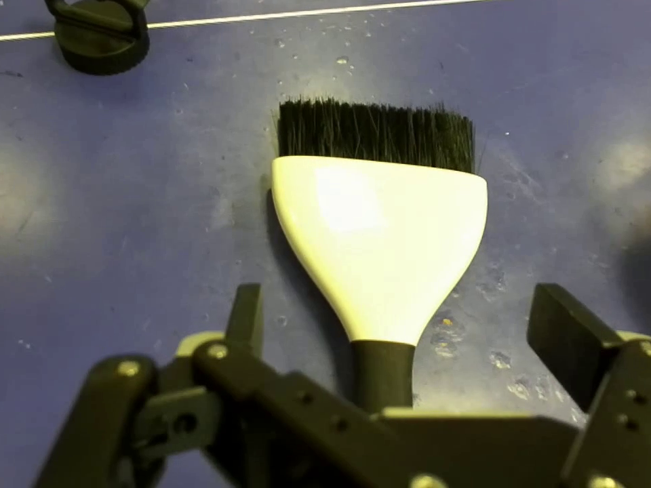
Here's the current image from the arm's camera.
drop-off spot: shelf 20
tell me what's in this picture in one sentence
a gripper is reaching around a white brush with black bristles and a dark handle, lying on a scuffed blue surface with a dark round object near the top left corner.
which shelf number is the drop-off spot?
shelf 20
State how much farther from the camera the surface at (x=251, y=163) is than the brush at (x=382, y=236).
around 1.9 inches
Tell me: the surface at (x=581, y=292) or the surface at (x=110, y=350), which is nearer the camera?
the surface at (x=110, y=350)
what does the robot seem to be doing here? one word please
grasping
